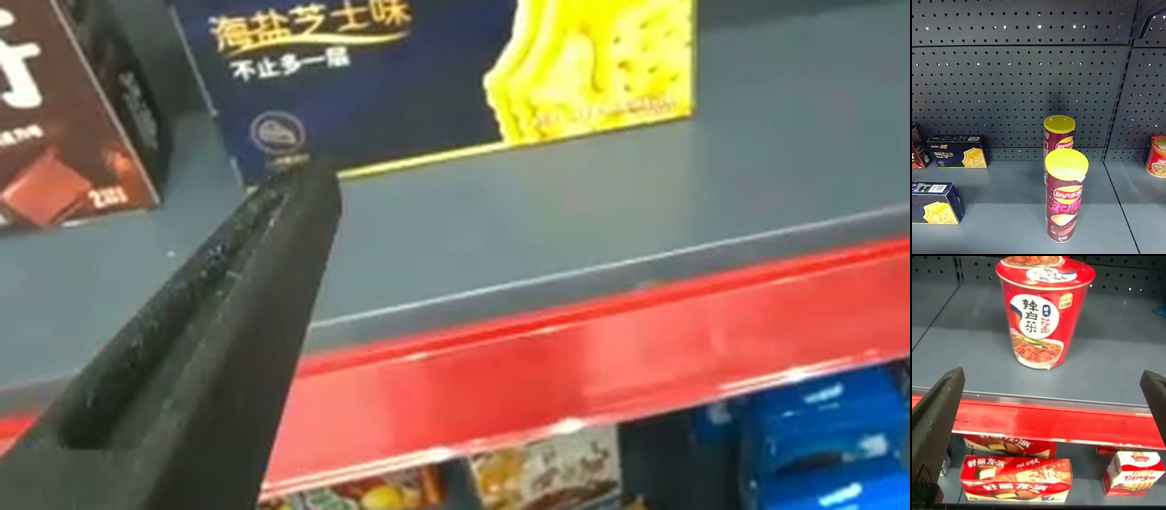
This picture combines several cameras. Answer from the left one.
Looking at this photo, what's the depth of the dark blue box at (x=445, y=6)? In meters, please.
0.266
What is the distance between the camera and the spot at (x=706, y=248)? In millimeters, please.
260
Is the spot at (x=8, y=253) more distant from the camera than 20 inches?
no
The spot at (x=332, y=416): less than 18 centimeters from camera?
no
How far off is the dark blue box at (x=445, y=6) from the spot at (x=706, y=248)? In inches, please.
4.3
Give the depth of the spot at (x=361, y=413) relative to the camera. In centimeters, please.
26.1
